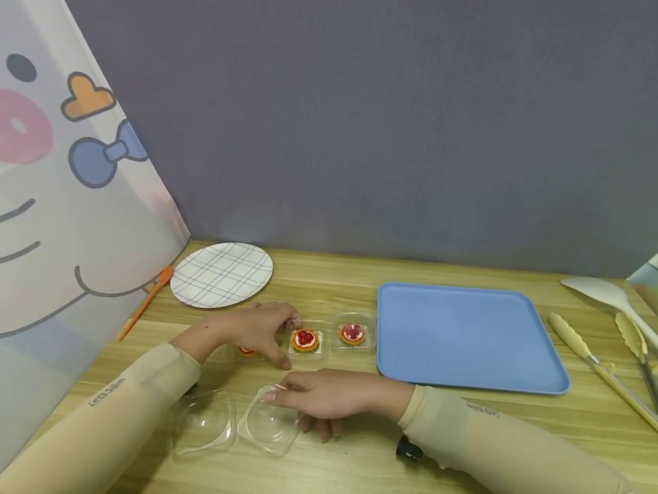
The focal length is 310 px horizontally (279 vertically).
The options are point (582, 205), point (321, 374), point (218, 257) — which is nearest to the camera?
point (321, 374)

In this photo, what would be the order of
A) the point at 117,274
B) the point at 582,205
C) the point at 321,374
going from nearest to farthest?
the point at 321,374 < the point at 582,205 < the point at 117,274

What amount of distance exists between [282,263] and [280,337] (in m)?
0.202

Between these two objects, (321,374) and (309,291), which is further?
(309,291)

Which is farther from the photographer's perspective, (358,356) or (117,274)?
(117,274)

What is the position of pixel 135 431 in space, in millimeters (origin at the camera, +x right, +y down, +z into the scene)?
(-212, 226, 358)

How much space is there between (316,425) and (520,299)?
451 millimetres

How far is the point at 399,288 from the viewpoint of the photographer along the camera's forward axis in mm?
612

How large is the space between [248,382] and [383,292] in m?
0.292

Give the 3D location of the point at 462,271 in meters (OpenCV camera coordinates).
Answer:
(0.288, 0.060, 0.647)

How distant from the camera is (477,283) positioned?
0.625 metres

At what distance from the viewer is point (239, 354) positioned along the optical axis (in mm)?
518

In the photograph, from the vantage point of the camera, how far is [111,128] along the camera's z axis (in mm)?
499

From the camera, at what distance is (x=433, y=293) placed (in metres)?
0.595

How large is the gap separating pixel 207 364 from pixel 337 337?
212 mm

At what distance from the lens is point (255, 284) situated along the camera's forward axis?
63.7 centimetres

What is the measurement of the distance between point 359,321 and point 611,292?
0.520 metres

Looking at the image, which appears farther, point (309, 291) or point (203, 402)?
point (309, 291)

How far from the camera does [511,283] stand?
2.055ft

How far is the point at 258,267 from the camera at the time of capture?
0.677 metres

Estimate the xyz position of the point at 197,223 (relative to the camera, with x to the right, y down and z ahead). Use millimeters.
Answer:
(-288, -57, 706)

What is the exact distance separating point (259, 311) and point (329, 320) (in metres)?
0.134

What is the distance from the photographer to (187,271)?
0.670 metres
